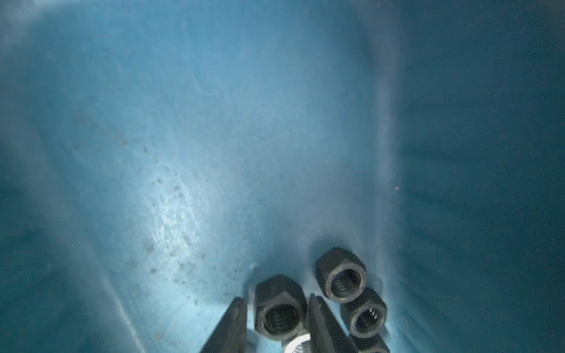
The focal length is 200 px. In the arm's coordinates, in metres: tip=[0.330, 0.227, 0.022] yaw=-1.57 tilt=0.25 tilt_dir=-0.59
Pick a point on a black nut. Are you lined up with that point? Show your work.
Black nut: at (279, 309)
Where the gripper would land: (280, 301)
Gap right in the image ≈ 0.000 m
Gap up in the image ≈ -0.005 m
Image right, in the arm's axes = (cos(yaw), sin(yaw)) = (cos(-1.57), sin(-1.57)) = (0.001, -1.000)
Image up, in the arm's axes = (-sin(yaw), cos(yaw)) = (1.000, 0.001)
Move = gap right × image right + gap up × image up = 0.000 × (0.001, -1.000) + (-0.005) × (1.000, 0.001) = (-0.005, 0.000) m
New position = tip + move = (0.330, 0.227) + (-0.005, 0.000) = (0.325, 0.227) m
Length of the move = √((-0.005)² + 0.000²) = 0.005 m
Lined up (within 0.02 m)? 0.005 < 0.02, so yes
